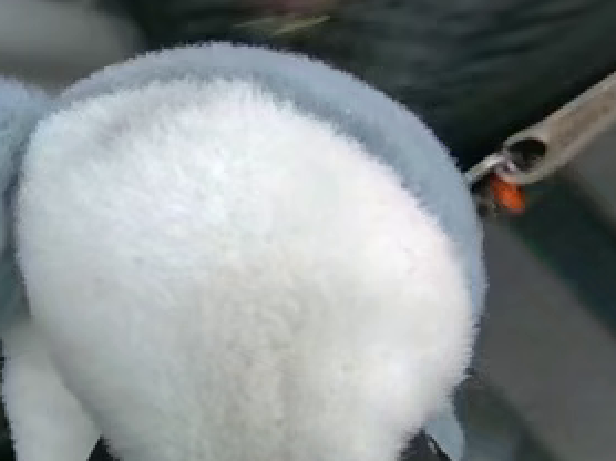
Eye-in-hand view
Prompt: Not the pixel distance, the real one: how far is pixel (335, 435) from pixel (207, 198)?
(A) 215 mm
(B) 21 mm
(C) 46 mm
(D) 99 mm
Response: (B)

Prompt: Not the pixel distance, the real one: how far is pixel (176, 451) from pixel (366, 142)?
(A) 30 mm
(B) 19 mm
Response: (A)

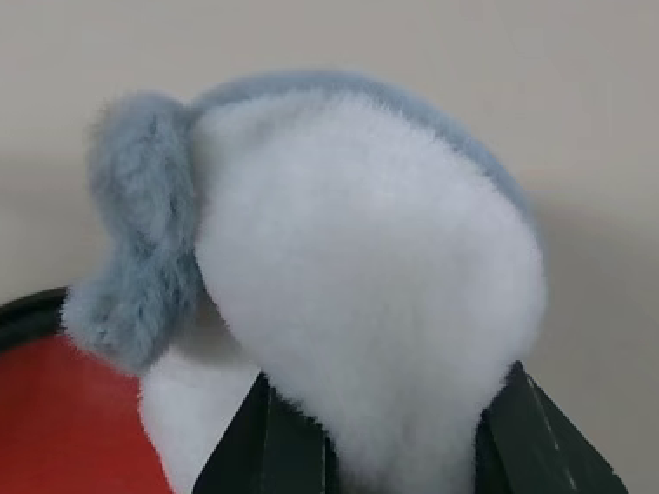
Prompt: Not the pixel distance, the real one: how far is pixel (263, 413) from pixel (406, 313)? In mm, please. No need to be exact.
Response: 17 mm.

Prompt: Not the pixel distance, the real one: how far is pixel (348, 171) from pixel (319, 240)? In mm, please. No need to be exact.
Response: 8 mm.

